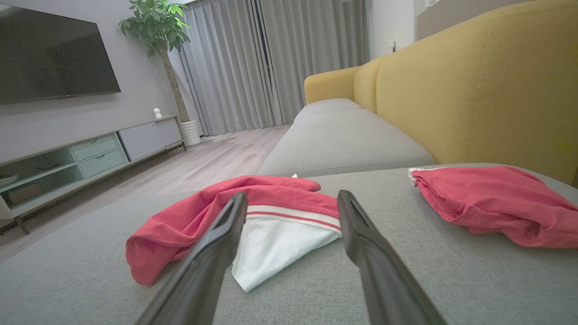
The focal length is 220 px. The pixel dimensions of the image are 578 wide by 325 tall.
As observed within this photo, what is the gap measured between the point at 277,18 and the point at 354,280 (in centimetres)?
391.2

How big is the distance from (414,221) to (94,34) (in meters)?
3.280

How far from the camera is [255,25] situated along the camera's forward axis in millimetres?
3310

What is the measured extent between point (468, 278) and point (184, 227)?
322mm

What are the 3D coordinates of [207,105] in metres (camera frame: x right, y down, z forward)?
(-1.415, -1.310, 3.864)

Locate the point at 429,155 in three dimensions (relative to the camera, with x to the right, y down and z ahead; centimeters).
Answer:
(41.0, -7.5, 64.7)

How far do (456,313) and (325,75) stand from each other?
9.371 feet

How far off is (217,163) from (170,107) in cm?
180.3

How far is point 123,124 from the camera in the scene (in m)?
2.563

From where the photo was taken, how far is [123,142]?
2131 millimetres

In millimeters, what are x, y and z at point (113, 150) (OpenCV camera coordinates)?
(-1645, -285, 2043)

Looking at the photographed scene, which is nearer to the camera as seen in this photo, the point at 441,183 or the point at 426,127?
the point at 441,183

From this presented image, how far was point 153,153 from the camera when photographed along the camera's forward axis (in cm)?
249.1

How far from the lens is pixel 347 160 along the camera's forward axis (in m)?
0.662

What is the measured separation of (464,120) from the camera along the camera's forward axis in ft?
1.784

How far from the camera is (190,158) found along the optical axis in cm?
262.3

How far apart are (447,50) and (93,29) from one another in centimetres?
316.2

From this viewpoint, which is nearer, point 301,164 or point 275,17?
point 301,164

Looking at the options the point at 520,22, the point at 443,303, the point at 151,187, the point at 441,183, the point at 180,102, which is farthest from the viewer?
the point at 180,102

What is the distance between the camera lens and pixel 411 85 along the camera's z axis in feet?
2.744

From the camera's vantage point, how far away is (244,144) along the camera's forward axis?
283.8 centimetres

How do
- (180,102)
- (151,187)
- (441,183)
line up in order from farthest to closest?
(180,102), (151,187), (441,183)

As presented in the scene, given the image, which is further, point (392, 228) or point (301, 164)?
point (301, 164)
